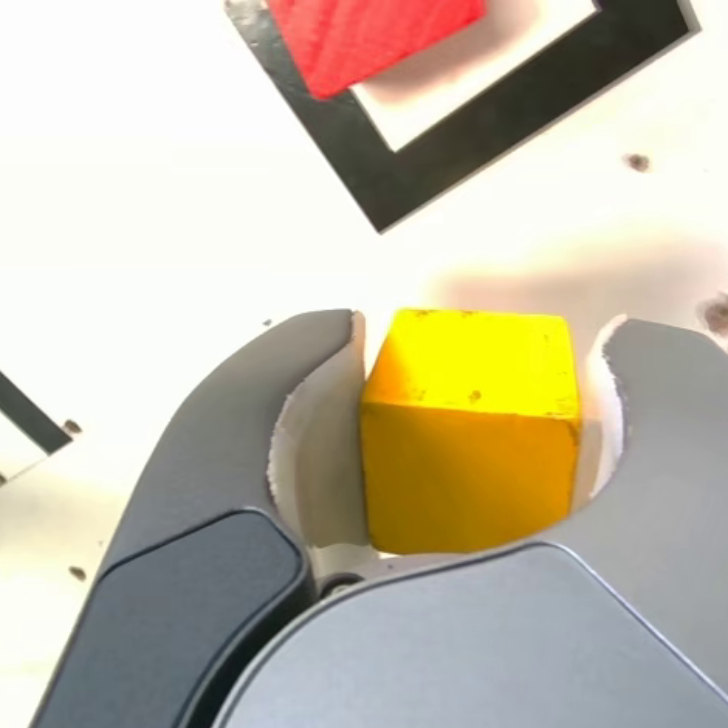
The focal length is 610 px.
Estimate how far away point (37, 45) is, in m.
0.18
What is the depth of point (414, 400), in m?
0.11
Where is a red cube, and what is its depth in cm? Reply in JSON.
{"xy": [366, 34], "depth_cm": 12.4}
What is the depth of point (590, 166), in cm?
16.7
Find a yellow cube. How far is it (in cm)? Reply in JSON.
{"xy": [473, 442], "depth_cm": 10.7}
